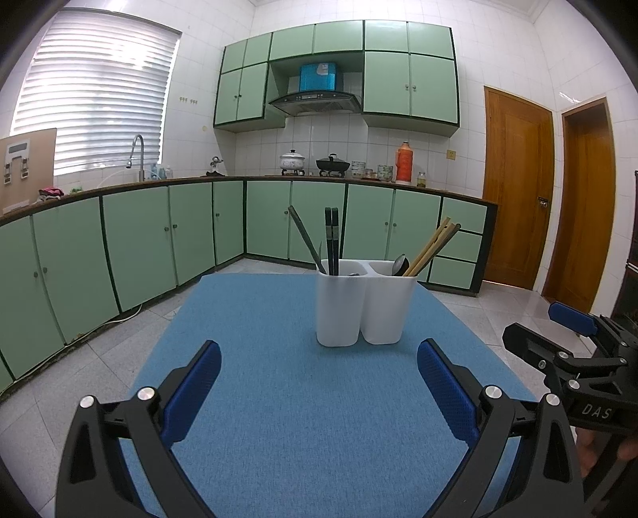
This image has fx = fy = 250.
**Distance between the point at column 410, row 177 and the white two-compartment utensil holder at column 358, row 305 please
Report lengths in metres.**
1.7 metres

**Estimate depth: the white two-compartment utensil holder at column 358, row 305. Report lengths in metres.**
0.3 metres

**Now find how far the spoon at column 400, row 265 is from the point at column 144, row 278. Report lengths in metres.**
1.5 metres

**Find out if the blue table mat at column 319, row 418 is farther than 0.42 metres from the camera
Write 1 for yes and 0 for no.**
0

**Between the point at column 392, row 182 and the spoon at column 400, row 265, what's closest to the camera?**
the spoon at column 400, row 265

